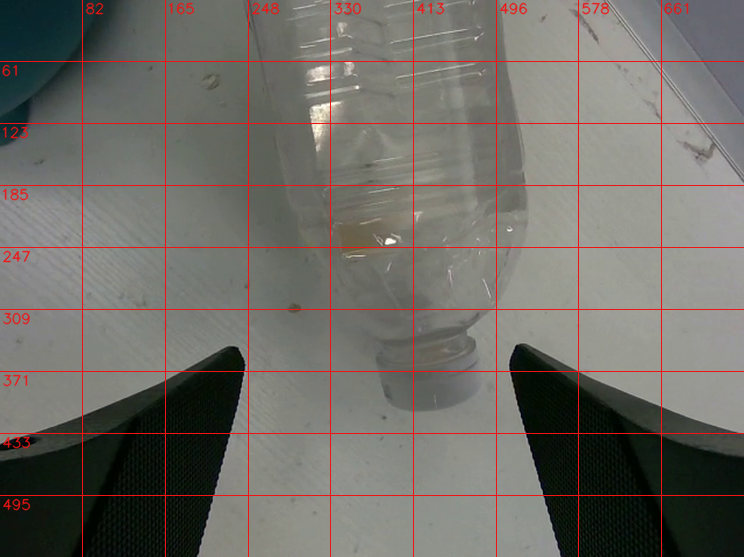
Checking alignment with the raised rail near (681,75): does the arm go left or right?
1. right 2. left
1
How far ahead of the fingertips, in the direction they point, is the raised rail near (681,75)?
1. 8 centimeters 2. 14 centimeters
2
